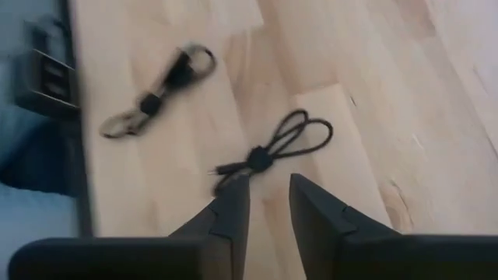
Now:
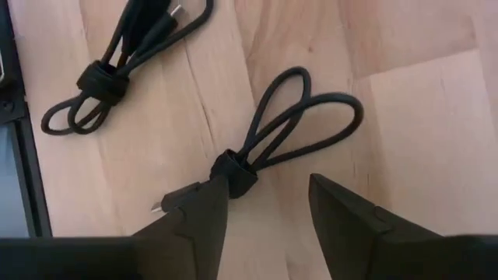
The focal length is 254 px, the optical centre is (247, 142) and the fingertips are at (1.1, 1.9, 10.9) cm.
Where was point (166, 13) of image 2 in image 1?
[188, 66]
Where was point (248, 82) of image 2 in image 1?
[236, 105]
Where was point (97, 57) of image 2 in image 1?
[145, 90]
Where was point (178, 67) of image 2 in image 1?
[194, 97]
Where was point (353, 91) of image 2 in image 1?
[289, 104]
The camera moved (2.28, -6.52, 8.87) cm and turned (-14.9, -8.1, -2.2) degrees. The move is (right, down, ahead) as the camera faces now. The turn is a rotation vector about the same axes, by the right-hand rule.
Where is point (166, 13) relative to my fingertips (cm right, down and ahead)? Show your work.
Match in image 1: (188, 66)
Lens distortion: small
Corrected for the turn = (188, 66) rotated by (14.9, 8.1, 2.2) degrees = (225, -13)
Parallax in x = 225 − 166 = 59 px
Pixels from centre = 225 − 247 = -22 px
Depth = (focal length × move right − pixels from centre × move ahead) / parallax = (254 × 2.28 − (-22) × 8.87) / 59 = (579.12 − (-195.14)) / 59 = 774.26 / 59 = 13.1 cm
Right of the camera = (x − centre x) × depth / focal length = (166 − 247) × 13.1 / 254 = -4.2 cm
Down from the camera = (y − centre y) × depth / focal length = (13 − 142) × 13.1 / 254 = -6.7 cm
Offset = (right, down, depth) − fingertips = (-4.2, -6.7, 13.1) − (1.1, 1.9, 10.9) = (-5.3, -8.6, 2.2) cm
Would the fingertips close on that exact spot? no
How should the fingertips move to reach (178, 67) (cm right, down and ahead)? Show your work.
Match in image 1: (194, 97)
Lens distortion: small
Corrected for the turn = (194, 97) rotated by (14.9, 8.1, 2.2) degrees = (231, 24)
Parallax in x = 231 − 178 = 53 px
Pixels from centre = 231 − 247 = -16 px
Depth = (focal length × move right − pixels from centre × move ahead) / parallax = (254 × 2.28 − (-16) × 8.87) / 53 = (579.12 − (-141.92)) / 53 = 721.04 / 53 = 13.6 cm
Right of the camera = (x − centre x) × depth / focal length = (178 − 247) × 13.6 / 254 = -3.7 cm
Down from the camera = (y − centre y) × depth / focal length = (67 − 142) × 13.6 / 254 = -4.0 cm
Offset = (right, down, depth) − fingertips = (-3.7, -4.0, 13.6) − (1.1, 1.9, 10.9) = (-4.8, -5.9, 2.7) cm
Would the fingertips close on that exact spot? no
